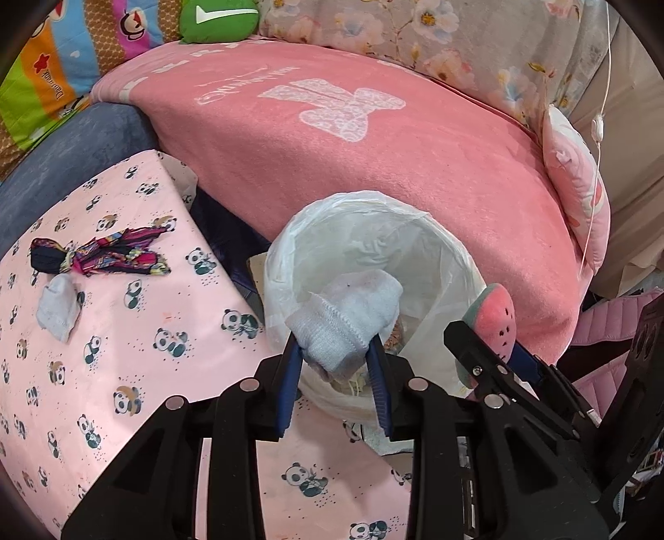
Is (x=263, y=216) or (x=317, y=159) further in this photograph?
(x=263, y=216)

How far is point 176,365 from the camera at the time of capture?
0.601 feet

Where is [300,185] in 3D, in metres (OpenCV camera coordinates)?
(-0.049, -0.126, 0.365)

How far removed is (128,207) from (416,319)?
18.01 inches

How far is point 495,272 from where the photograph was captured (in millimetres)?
307

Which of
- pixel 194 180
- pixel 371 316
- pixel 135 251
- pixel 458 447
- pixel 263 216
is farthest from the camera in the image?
pixel 194 180

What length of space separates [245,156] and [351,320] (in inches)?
14.64

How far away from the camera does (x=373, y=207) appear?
306 mm

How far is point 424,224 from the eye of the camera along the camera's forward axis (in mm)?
312

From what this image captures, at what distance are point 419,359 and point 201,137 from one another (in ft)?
1.748

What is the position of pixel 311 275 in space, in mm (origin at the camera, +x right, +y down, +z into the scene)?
(-31, 8, 365)

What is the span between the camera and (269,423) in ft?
0.213

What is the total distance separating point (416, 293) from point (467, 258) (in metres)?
0.112

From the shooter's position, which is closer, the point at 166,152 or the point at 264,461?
the point at 264,461

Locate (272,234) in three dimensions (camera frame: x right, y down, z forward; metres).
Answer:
(-0.112, -0.065, 0.462)

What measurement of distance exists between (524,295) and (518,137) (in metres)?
0.579

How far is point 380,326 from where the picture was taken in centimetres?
11.1

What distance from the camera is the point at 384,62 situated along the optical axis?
66.0cm

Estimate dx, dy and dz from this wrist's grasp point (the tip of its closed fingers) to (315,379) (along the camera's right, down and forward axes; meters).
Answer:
(-0.013, 0.051, 0.056)

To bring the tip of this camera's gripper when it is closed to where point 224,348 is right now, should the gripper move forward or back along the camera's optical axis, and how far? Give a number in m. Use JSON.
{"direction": "forward", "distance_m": 0.071}

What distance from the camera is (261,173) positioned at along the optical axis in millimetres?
388

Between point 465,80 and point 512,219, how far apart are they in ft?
2.080

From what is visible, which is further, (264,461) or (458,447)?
(264,461)

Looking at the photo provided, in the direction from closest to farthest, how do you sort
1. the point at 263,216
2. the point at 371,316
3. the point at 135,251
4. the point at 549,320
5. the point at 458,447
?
the point at 458,447 → the point at 371,316 → the point at 135,251 → the point at 549,320 → the point at 263,216

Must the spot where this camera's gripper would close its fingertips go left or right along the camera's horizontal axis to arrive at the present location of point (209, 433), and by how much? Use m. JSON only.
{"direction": "left", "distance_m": 0.040}

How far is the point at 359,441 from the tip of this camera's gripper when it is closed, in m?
0.126

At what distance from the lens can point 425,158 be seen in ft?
1.149
